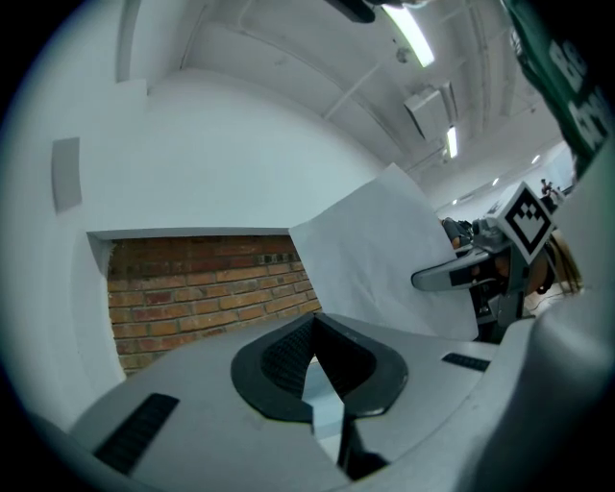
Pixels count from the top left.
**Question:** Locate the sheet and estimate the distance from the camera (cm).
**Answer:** (x=384, y=258), 18.8 centimetres

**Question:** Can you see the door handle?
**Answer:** Nope.

